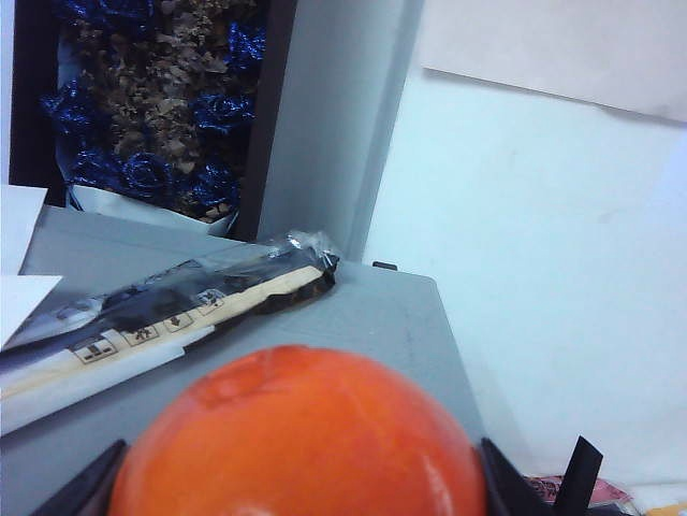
Prompt: What's the difference between how far the point at [499, 204] is and how far the point at [333, 338] is from the camera?
Response: 7.3 inches

Prompt: Estimate depth: the orange located at [295, 434].
Response: 3.1 inches

Prompt: Camera-to-point at [666, 306] range?
Response: 18.0 inches

Prompt: What is the depth value of the point at [32, 387]?
Response: 6.1 inches

Prompt: Find the distance between the point at [234, 258] and the camera.
Response: 10.4 inches

Prompt: Find how much deeper the point at [615, 182] is than the point at [75, 389] in this image.
Response: 9.7 inches

Prompt: Give me the direct distance from the orange located at [295, 434] to the point at [666, 306].
Response: 19.1 inches

